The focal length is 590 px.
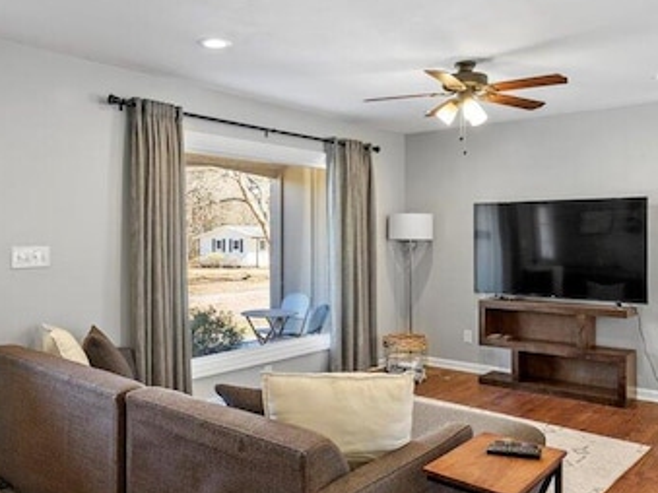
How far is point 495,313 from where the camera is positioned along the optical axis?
569 centimetres

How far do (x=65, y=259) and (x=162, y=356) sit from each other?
88 cm

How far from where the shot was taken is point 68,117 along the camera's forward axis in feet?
11.8

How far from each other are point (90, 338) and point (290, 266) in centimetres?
280

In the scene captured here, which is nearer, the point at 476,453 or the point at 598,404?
the point at 476,453

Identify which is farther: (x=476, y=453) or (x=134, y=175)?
(x=134, y=175)

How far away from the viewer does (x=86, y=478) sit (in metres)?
2.52

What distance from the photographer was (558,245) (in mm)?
5251

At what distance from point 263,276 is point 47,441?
9.79 ft

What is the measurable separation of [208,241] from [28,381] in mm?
2361

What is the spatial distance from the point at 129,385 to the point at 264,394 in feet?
2.14

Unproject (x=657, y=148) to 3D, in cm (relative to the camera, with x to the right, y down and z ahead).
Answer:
(272, -82, 497)

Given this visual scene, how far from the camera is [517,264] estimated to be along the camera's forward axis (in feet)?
18.0

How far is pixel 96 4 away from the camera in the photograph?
2.80m

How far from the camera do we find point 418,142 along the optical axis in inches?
252

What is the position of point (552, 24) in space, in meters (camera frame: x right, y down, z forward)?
(1.16, -1.16, 3.10)

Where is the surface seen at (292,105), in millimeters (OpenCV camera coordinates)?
(-318, -1201, 5017)

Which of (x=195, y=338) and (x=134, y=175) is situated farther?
(x=195, y=338)

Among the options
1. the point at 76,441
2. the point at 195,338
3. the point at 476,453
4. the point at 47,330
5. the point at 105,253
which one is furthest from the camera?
the point at 195,338

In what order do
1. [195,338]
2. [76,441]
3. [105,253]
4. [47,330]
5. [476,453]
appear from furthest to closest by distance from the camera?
[195,338], [105,253], [47,330], [76,441], [476,453]

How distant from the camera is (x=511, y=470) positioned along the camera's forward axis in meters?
1.97

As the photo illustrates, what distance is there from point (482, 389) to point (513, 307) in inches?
30.9

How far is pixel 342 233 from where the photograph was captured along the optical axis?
549cm
